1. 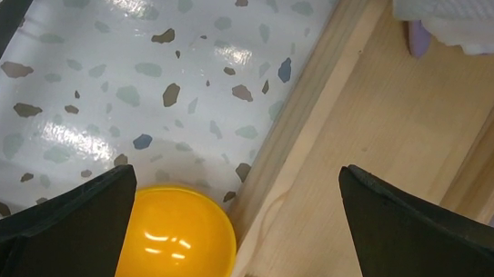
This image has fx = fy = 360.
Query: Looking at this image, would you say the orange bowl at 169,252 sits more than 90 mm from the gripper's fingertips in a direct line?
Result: yes
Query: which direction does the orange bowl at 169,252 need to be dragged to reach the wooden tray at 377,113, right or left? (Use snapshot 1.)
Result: right
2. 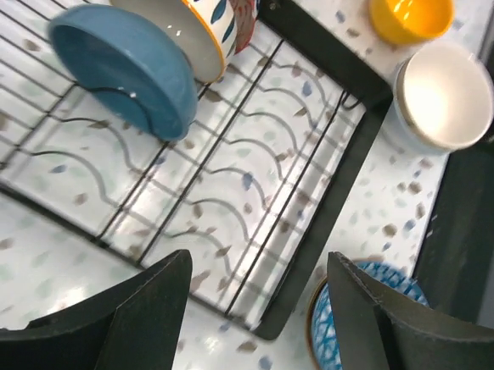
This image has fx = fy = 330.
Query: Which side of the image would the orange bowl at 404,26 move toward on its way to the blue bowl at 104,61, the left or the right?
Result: left
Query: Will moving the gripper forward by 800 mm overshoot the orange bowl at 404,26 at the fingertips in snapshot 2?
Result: yes
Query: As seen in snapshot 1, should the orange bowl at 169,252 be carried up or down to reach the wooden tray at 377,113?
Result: up
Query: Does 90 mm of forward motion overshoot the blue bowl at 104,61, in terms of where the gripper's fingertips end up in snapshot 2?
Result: no
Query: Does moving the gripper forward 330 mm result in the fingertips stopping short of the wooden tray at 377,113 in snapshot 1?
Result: no
